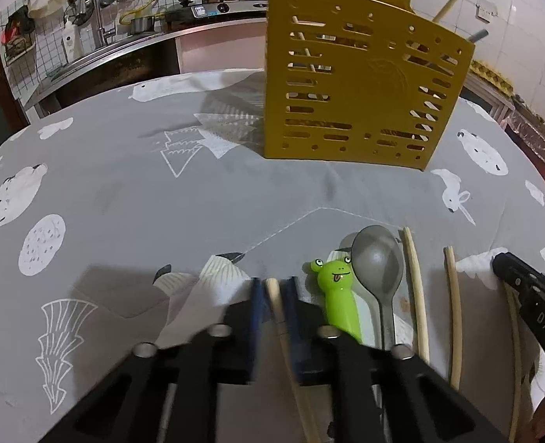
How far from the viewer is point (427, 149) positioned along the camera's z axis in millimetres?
172

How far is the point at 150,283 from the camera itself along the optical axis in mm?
120

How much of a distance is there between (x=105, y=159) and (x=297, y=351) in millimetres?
218

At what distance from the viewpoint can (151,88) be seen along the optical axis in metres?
0.252

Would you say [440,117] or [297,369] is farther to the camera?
[440,117]

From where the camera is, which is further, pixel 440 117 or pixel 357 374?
pixel 440 117

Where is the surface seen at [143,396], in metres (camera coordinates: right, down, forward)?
(-0.036, 0.048, 0.046)

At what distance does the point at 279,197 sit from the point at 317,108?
6.6cm

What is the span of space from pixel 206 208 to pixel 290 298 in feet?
0.270

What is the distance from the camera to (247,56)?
979 millimetres

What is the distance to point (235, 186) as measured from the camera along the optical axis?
163 millimetres

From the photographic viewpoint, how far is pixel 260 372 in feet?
0.318

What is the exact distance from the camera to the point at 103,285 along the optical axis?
0.378ft

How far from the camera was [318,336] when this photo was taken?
75mm

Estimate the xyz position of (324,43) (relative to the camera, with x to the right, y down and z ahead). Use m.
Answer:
(0.030, -0.105, 0.111)

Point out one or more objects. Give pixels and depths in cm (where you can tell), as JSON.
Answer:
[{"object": "green frog-handled utensil", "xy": [338, 294], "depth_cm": 11.1}, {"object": "kitchen counter", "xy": [125, 48], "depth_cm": 55.1}, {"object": "metal spoon", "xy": [377, 259], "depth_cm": 12.6}, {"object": "pale wooden chopstick", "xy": [285, 341]}, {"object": "yellow slotted utensil holder", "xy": [360, 95], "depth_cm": 13.9}]

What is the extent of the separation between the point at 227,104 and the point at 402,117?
0.169 m
